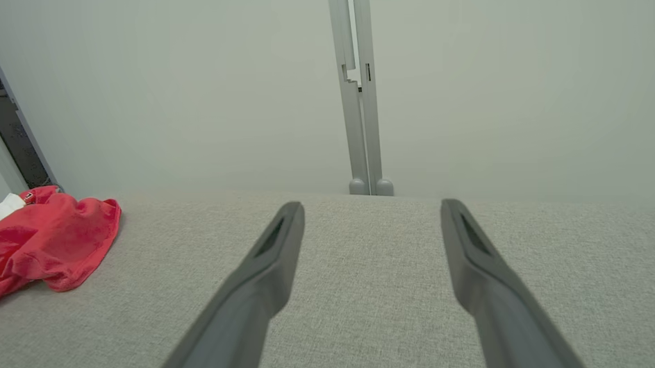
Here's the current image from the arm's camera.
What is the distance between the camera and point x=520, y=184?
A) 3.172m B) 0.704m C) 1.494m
B)
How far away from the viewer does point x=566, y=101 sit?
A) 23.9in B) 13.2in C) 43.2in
A)
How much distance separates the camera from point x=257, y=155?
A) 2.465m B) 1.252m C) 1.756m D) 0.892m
D)
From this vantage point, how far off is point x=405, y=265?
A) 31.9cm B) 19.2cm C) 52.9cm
A)
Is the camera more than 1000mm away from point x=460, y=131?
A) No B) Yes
A)
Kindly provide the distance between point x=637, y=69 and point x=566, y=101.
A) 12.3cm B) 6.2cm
A)
